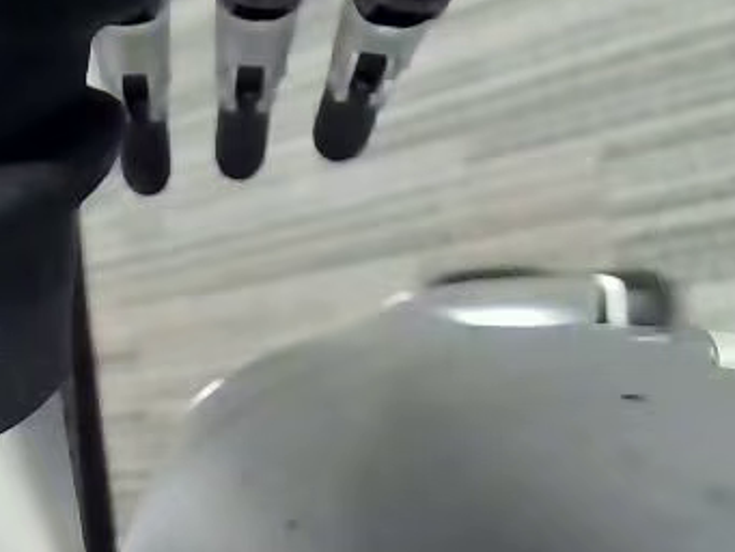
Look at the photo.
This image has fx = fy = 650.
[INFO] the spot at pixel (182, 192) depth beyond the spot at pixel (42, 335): 0.62 metres
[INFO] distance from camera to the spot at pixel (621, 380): 0.17 metres
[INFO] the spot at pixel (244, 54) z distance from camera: 0.14 metres
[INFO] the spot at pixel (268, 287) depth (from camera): 0.64 metres
